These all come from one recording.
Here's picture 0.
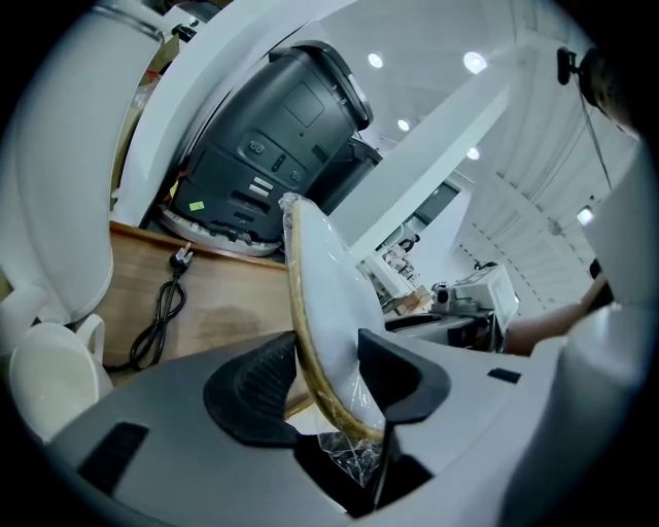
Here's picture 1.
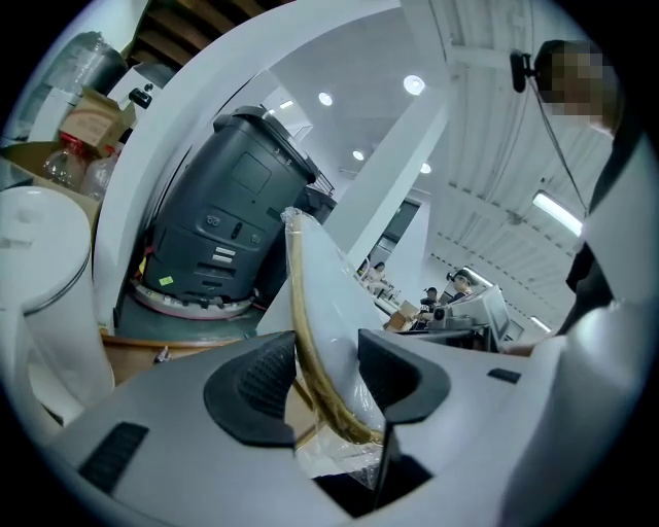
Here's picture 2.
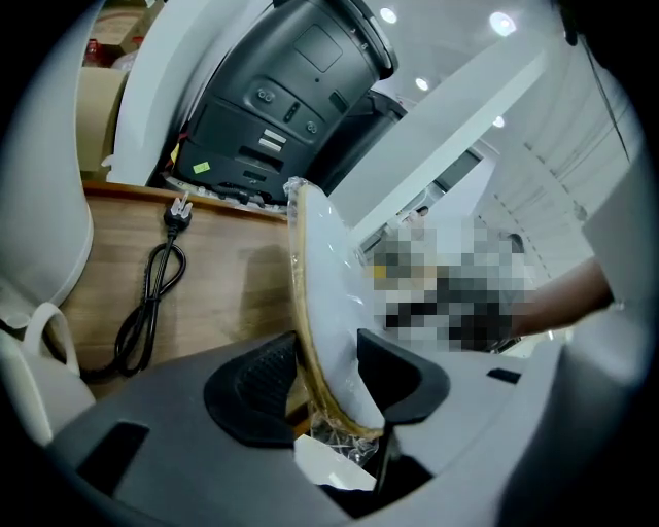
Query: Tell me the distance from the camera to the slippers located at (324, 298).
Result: 110 mm
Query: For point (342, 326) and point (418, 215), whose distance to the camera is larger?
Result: Point (418, 215)
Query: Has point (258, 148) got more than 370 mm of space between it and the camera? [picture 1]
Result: Yep
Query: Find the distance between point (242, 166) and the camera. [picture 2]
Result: 526 mm
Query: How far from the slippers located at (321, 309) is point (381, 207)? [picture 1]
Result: 744 mm
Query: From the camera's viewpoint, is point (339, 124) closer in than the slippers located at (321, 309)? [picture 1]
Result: Nope
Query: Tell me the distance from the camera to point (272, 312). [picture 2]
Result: 175 mm
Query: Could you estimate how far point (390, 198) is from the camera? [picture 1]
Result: 748 mm
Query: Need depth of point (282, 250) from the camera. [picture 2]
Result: 244 mm
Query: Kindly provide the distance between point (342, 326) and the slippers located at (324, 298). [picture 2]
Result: 25 mm
